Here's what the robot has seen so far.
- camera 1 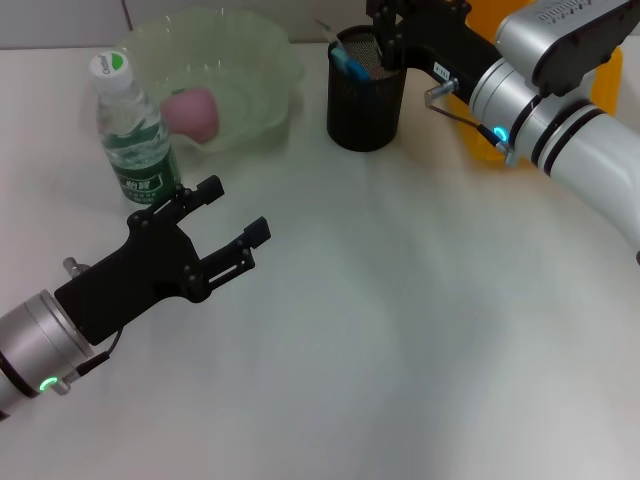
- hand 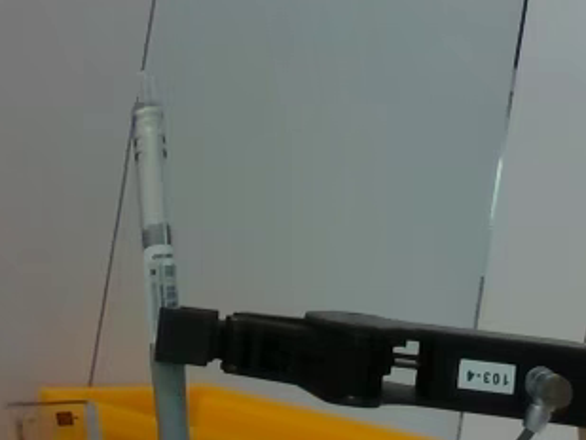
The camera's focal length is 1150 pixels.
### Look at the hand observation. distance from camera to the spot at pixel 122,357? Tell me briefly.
61.0 cm from the camera.

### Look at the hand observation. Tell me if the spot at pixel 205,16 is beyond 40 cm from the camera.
Yep

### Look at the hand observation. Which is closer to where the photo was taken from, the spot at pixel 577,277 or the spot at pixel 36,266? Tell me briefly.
the spot at pixel 36,266

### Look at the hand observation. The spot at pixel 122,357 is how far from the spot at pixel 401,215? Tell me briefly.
approx 27.5 cm

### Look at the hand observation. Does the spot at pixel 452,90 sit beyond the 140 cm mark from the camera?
Nope

